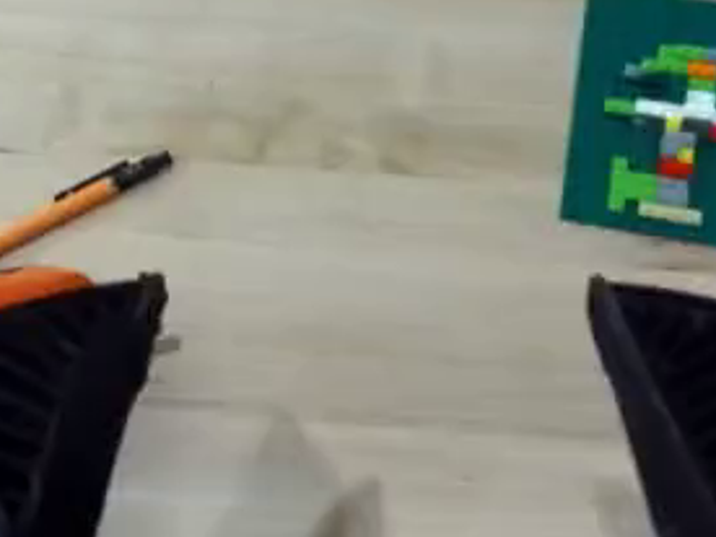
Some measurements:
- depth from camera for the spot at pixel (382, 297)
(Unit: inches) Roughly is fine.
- 19 in.
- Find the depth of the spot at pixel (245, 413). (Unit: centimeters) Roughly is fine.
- 46 cm.
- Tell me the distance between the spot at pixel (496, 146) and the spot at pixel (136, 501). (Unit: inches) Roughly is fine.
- 10 in.
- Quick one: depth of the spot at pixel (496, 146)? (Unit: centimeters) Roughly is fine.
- 52 cm.
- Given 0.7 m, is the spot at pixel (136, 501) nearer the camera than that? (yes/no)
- Yes.
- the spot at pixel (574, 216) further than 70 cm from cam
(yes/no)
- No.
